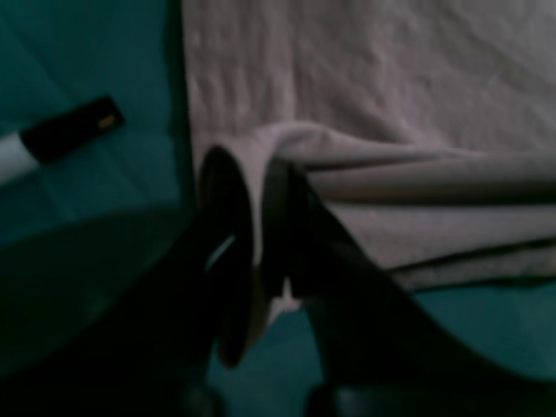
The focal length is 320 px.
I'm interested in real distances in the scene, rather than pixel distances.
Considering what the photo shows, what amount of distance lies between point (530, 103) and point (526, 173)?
52 mm

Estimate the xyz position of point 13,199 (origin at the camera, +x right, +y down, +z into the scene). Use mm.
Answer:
(-119, -4, 138)

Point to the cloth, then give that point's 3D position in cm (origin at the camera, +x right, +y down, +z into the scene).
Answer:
(417, 76), at (7.7, -7.3, 17.6)

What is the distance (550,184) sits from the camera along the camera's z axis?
0.17m

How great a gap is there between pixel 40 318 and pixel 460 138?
0.22 meters

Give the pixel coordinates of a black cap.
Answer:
(72, 130)

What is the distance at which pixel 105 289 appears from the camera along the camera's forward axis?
0.14 m

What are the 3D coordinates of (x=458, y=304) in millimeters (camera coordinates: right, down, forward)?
(91, 49, 159)

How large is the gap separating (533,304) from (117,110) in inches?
9.21

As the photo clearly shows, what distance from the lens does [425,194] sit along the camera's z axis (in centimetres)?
15.8

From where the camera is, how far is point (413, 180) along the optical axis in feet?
0.51

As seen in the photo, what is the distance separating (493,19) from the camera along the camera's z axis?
18.7cm

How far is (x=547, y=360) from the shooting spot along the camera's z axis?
166 mm

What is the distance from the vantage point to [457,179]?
158 millimetres

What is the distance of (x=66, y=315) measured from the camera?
0.444ft

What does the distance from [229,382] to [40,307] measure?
89 millimetres
